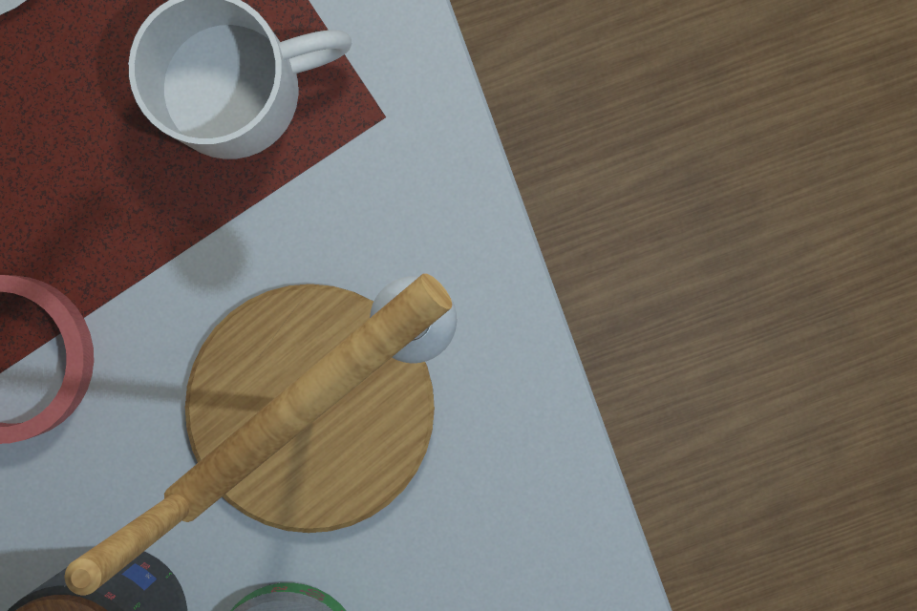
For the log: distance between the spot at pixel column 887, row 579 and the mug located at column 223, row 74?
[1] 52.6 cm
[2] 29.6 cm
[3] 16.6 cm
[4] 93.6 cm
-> 4
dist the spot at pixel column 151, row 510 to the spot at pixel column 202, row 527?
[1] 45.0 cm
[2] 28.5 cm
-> 1
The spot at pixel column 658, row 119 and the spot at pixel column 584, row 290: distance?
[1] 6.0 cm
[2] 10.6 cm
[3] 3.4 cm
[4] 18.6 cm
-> 4
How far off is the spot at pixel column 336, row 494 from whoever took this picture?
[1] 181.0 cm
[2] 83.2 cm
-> 2
